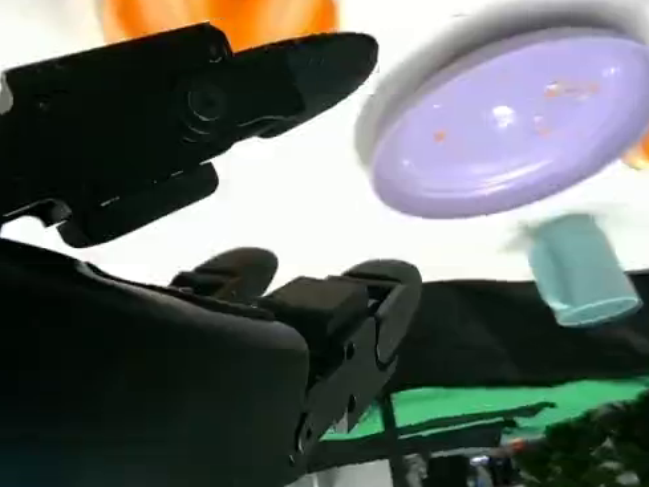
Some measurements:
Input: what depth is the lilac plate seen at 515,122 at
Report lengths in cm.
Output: That's 36.5 cm.
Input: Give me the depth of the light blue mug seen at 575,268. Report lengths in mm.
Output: That's 523 mm.
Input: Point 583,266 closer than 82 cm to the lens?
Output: yes
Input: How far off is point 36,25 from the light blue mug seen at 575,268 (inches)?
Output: Roughly 19.6 in in a straight line.
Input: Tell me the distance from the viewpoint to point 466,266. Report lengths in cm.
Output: It's roughly 61.9 cm from the lens.
